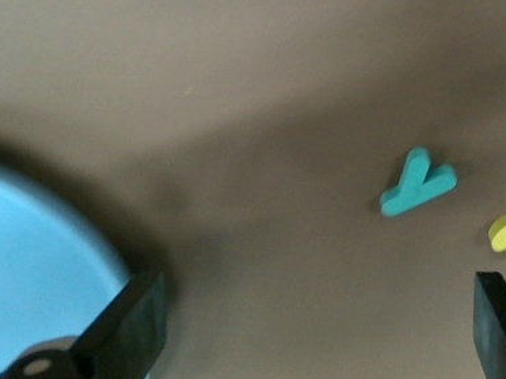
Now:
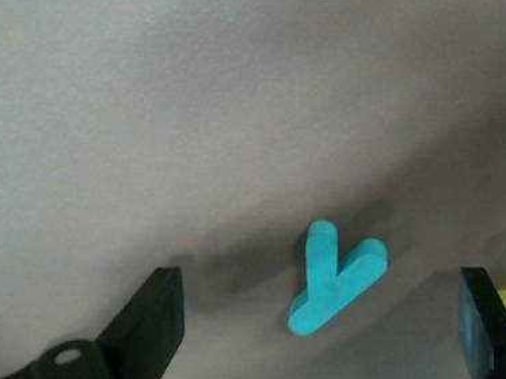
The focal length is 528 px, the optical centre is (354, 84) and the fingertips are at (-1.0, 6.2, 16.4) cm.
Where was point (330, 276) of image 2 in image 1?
[418, 183]
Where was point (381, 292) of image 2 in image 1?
[443, 199]
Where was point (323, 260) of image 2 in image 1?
[416, 172]
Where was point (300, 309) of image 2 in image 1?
[391, 199]
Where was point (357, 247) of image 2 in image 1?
[438, 168]
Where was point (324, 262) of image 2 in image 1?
[417, 174]
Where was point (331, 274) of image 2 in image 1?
[419, 182]
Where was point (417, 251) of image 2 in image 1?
[475, 177]
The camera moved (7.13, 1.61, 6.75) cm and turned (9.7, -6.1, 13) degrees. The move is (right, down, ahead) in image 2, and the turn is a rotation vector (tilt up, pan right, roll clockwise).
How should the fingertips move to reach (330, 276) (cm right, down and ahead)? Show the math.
In image 1: (418, 183)
Lens distortion: small
Corrected for the turn = (418, 183) rotated by (-9.7, 6.1, -13) degrees = (513, 257)
Disparity in x = 513 − 330 = 183 px
Pixels from centre = 513 − 354 = 159 px
Depth = (focal length × move right − pixels from centre × move ahead) / disparity = (528 × 7.13 − 159 × 6.75) / 183 = (3764.64 − 1073.25) / 183 = 2691.39 / 183 = 14.7 cm
Right of the camera = (x − centre x) × depth / focal length = (330 − 354) × 14.7 / 528 = -0.7 cm
Down from the camera = (y − centre y) × depth / focal length = (276 − 84) × 14.7 / 528 = 5.3 cm
Offset = (right, down, depth) − fingertips = (-0.7, 5.3, 14.7) − (-1.0, 6.2, 16.4) = (0.3, -0.9, -1.7) cm
Is that point where the fingertips would close? maybe
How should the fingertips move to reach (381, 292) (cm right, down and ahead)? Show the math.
In image 1: (443, 199)
Lens distortion: small
Corrected for the turn = (443, 199) rotated by (-9.7, 6.1, -13) degrees = (544, 269)
Disparity in x = 544 − 381 = 163 px
Pixels from centre = 544 − 354 = 190 px
Depth = (focal length × move right − pixels from centre × move ahead) / disparity = (528 × 7.13 − 190 × 6.75) / 163 = (3764.64 − 1282.5) / 163 = 2482.14 / 163 = 15.2 cm
Right of the camera = (x − centre x) × depth / focal length = (381 − 354) × 15.2 / 528 = 0.8 cm
Down from the camera = (y − centre y) × depth / focal length = (292 − 84) × 15.2 / 528 = 6.0 cm
Offset = (right, down, depth) − fingertips = (0.8, 6.0, 15.2) − (-1.0, 6.2, 16.4) = (1.8, -0.2, -1.2) cm
Is that point where the fingertips would close? yes
